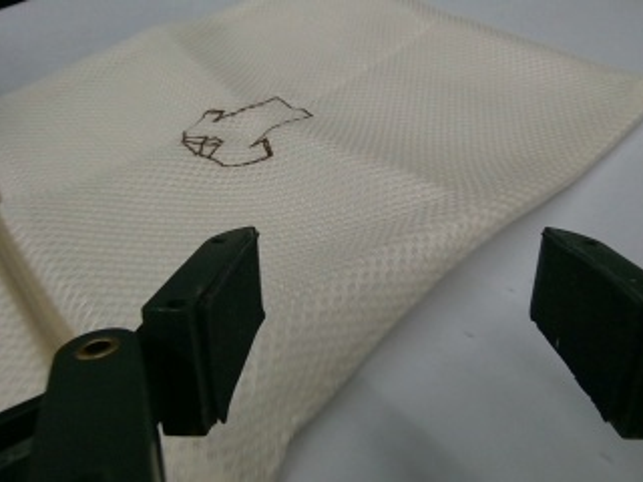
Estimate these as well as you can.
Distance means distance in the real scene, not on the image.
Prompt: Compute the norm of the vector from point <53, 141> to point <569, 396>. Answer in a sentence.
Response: The actual distance between point <53, 141> and point <569, 396> is close to 29.2 centimeters.

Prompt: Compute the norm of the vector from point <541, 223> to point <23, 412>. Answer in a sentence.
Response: The actual distance between point <541, 223> and point <23, 412> is close to 18.5 centimeters.

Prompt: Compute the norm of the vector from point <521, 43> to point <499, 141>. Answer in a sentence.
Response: The actual distance between point <521, 43> and point <499, 141> is close to 9.7 centimeters.

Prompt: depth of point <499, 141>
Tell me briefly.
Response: The range from the camera to point <499, 141> is 22.0 centimeters.

